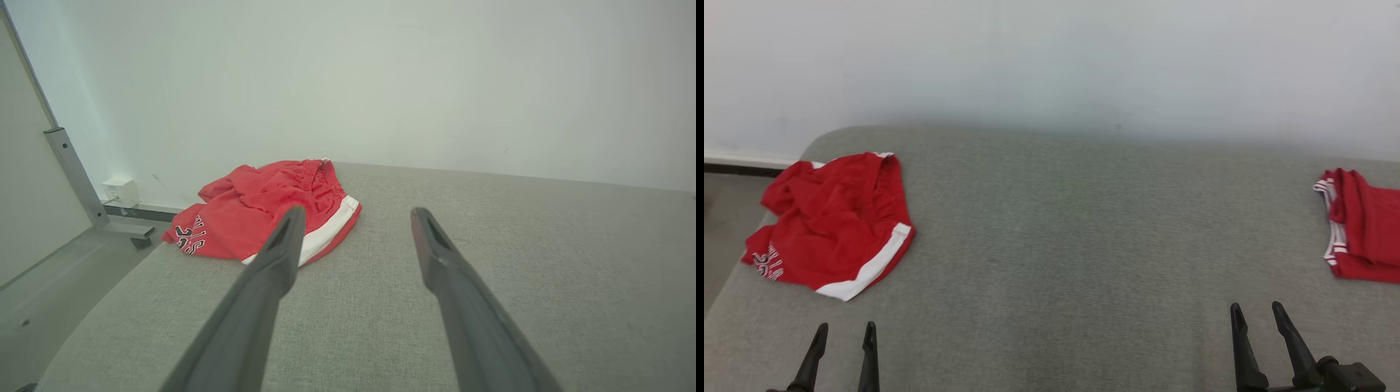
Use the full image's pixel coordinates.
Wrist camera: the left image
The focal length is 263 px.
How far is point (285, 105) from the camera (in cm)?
65.8
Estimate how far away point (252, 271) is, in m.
0.08
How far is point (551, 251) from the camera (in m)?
0.29
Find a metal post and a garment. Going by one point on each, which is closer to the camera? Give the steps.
Metal post: at (73, 175), depth ≈ 69.0 cm
Garment: at (261, 209), depth ≈ 33.7 cm
Compare the depths: 33.7 < 69.0
Closer to the camera: garment
